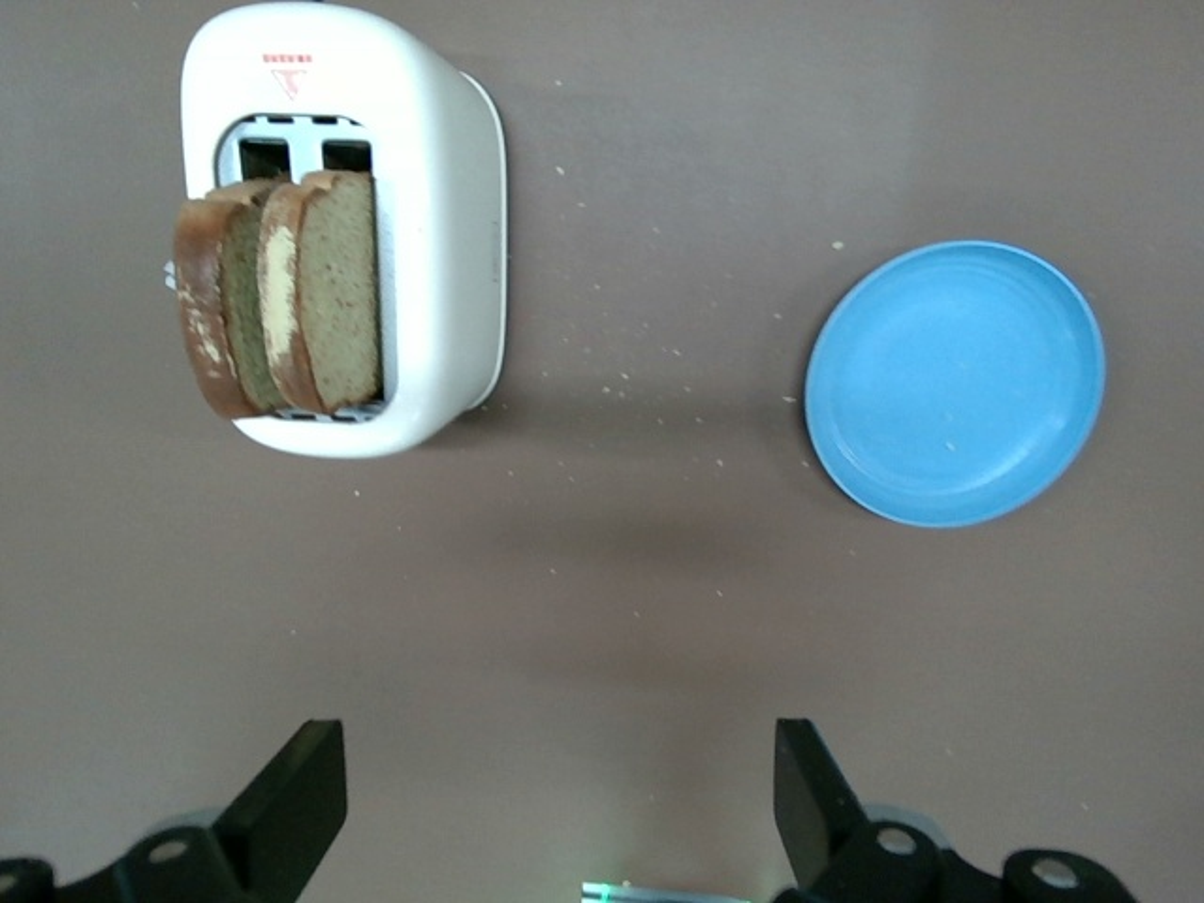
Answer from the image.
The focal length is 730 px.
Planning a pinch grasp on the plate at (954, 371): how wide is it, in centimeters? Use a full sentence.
The plate at (954, 371) is approximately 19.9 centimeters in width.
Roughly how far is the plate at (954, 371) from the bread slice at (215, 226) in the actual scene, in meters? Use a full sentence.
Measured point to point, the plate at (954, 371) and the bread slice at (215, 226) are 0.457 meters apart.
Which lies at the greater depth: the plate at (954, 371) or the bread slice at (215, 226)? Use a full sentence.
Of the plate at (954, 371) and the bread slice at (215, 226), the one sitting further away is the plate.
